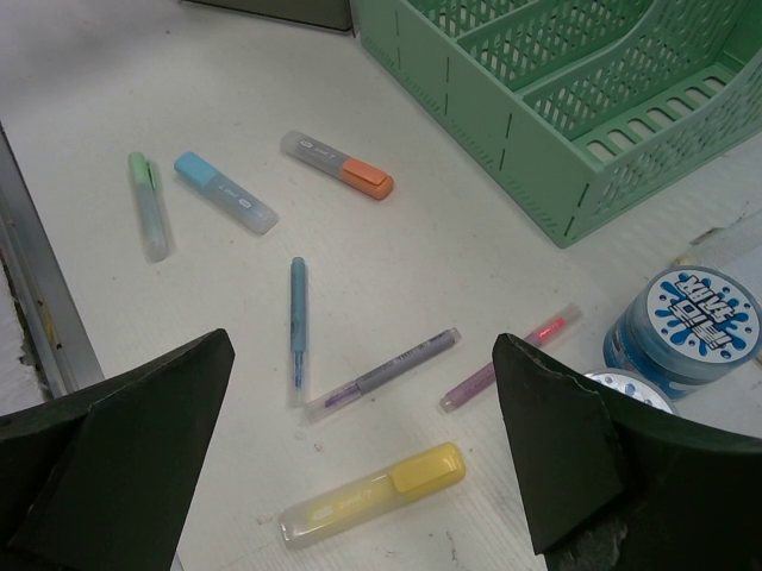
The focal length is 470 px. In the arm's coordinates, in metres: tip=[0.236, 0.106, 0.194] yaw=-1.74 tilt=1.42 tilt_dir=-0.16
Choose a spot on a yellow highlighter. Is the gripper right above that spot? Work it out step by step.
Yellow highlighter: pixel (375, 493)
Where the gripper would land: (388, 456)
Error right in the picture ≈ -0.008 m
Error up in the picture ≈ -0.025 m
Picture right, in the arm's axes = (cos(yaw), sin(yaw)) = (cos(-1.74), sin(-1.74)) = (-0.168, -0.986)
Picture up, in the arm's axes = (-sin(yaw), cos(yaw)) = (0.986, -0.168)
Move = error right × picture right + error up × picture up = -0.008 × (-0.168, -0.986) + (-0.025) × (0.986, -0.168) = (-0.023, 0.012) m
Goal = tip + move = (0.236, 0.106) + (-0.023, 0.012) = (0.213, 0.118) m
Length of the move = √((-0.023)² + 0.012²) = 0.026 m
Lined up (within 0.02 m)? 0.026 ≥ 0.02, so no
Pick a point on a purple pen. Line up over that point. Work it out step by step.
Purple pen: pixel (381, 375)
Where the gripper would land: (388, 456)
Error right in the picture ≈ -0.005 m
Error up in the picture ≈ 0.053 m
Picture right, in the arm's axes = (cos(yaw), sin(yaw)) = (cos(-1.74), sin(-1.74)) = (-0.168, -0.986)
Picture up, in the arm's axes = (-sin(yaw), cos(yaw)) = (0.986, -0.168)
Move = error right × picture right + error up × picture up = -0.005 × (-0.168, -0.986) + 0.053 × (0.986, -0.168) = (0.053, -0.004) m
Goal = tip + move = (0.236, 0.106) + (0.053, -0.004) = (0.289, 0.102) m
Length of the move = √(0.053² + (-0.004)²) = 0.053 m
Lined up already (within 0.02 m)? 0.053 ≥ 0.02, so no
